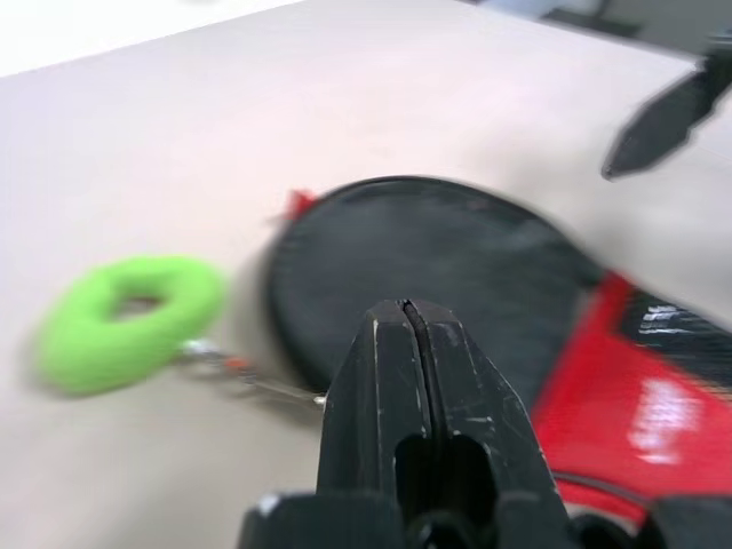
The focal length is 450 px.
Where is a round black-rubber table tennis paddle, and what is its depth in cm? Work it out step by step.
Pixel: (403, 237)
Opposite edges: (265, 275), (584, 300)
Span in the image = √((584 - 265)² + (300 - 275)²) = 320 px
Physical span ≈ 16.1 cm
Distance from the camera = focal length × physical span / span in the image = 450 × 16.1 / 320 = 22.6 cm
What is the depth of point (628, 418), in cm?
17.6
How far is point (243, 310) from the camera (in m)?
0.224
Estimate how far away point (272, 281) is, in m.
0.213
